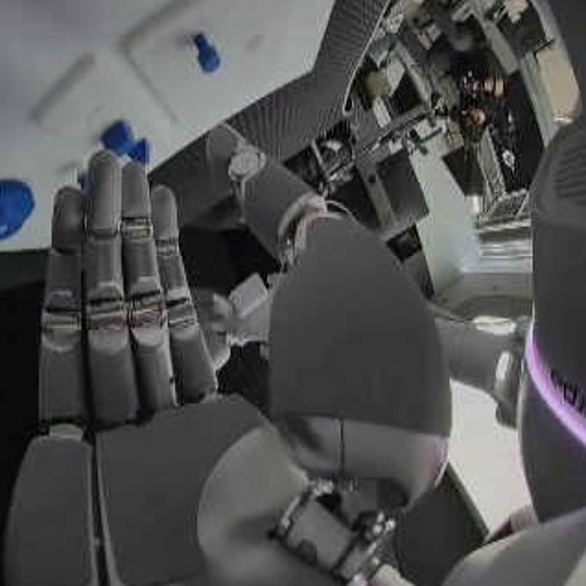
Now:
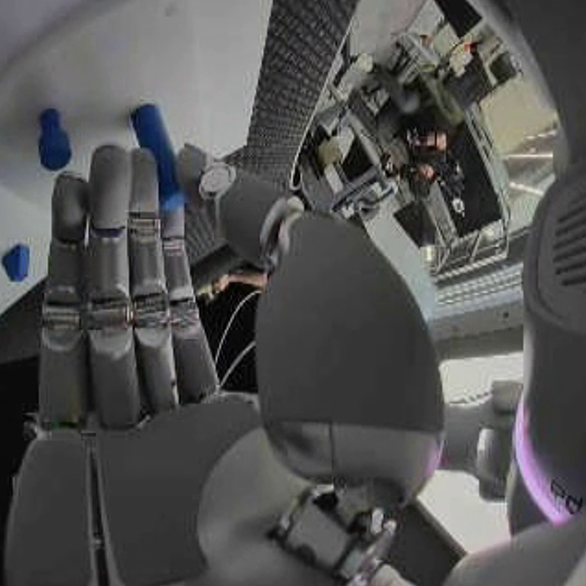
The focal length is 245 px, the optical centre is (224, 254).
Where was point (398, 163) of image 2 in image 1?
[449, 103]
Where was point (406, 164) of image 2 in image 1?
[457, 106]
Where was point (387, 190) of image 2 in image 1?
[436, 129]
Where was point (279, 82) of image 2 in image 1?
[342, 22]
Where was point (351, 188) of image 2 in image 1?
[398, 123]
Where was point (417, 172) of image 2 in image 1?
[469, 115]
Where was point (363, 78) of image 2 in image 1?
[415, 10]
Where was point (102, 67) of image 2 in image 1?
[238, 9]
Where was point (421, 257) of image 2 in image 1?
[466, 206]
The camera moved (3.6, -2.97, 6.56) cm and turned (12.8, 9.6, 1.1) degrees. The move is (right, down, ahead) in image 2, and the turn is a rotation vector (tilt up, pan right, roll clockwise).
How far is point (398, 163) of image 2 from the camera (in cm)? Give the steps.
Match in image 1: (449, 103)
Lens distortion: too large to triangulate
Estimated depth ~ 232.4 cm
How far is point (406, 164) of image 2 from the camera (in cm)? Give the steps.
Match in image 1: (457, 106)
Lens distortion: too large to triangulate
Estimated depth ~ 229.1 cm
